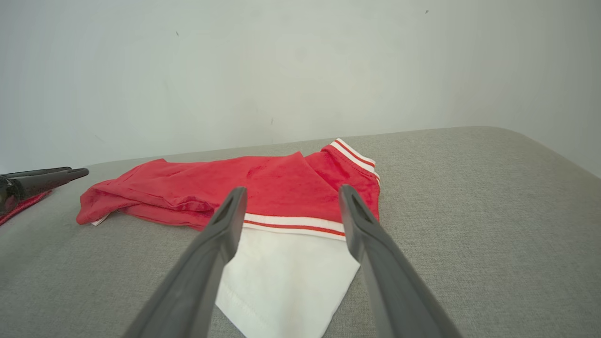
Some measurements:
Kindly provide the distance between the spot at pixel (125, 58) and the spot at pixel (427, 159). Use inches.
29.9in
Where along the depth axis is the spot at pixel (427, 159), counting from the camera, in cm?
33.2cm
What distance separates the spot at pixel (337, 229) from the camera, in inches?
8.7in
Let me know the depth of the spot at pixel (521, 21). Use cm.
46.4cm
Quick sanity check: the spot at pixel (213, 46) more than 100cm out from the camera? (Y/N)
N
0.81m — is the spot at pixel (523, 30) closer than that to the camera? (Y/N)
Y
